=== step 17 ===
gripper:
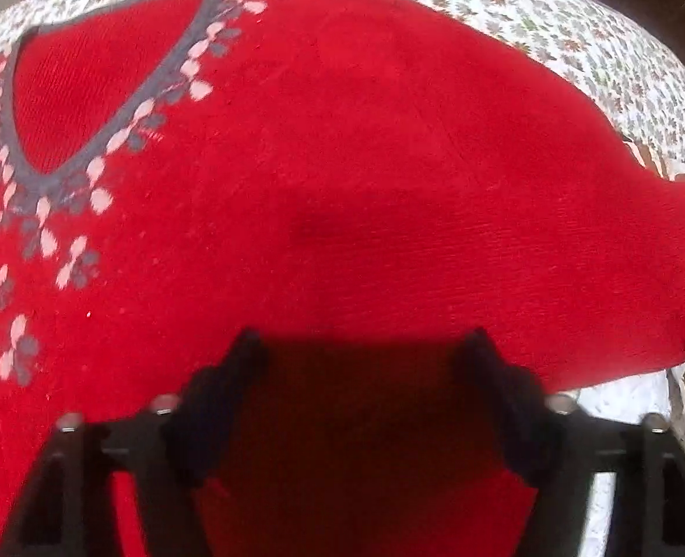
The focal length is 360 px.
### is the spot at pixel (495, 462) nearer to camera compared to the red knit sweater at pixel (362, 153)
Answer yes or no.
yes

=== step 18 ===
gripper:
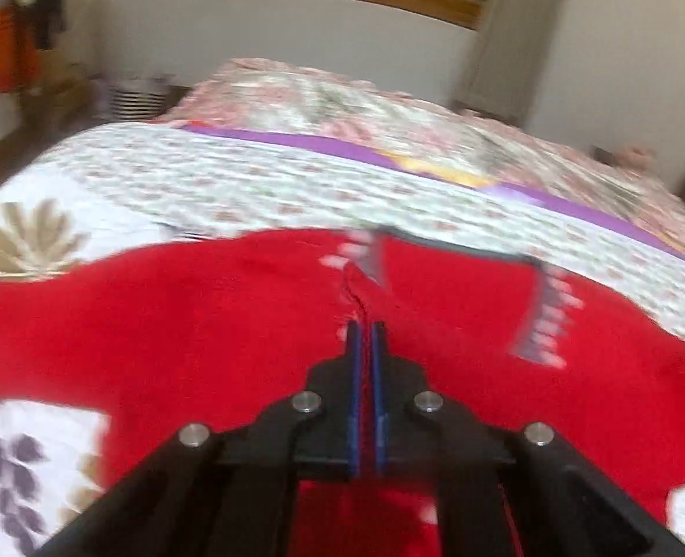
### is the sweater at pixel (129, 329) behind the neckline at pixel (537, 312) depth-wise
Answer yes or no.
no

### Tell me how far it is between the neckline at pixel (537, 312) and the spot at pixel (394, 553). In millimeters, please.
220 millimeters

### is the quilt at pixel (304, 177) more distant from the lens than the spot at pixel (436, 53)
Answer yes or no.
no

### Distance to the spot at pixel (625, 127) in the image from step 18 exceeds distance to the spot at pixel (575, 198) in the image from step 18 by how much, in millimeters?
471 millimeters

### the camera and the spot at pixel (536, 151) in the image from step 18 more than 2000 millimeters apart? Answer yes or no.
no

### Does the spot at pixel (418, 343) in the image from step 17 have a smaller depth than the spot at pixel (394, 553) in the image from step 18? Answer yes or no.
yes

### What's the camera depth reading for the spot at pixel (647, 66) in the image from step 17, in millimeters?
201 millimeters

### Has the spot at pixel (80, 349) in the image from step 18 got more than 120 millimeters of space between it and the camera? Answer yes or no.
yes

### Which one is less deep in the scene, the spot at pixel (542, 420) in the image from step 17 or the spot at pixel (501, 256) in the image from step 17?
the spot at pixel (542, 420) in the image from step 17

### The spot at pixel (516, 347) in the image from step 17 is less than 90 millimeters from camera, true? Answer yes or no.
no

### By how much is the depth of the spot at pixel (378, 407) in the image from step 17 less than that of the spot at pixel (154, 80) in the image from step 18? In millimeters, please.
1495 millimeters

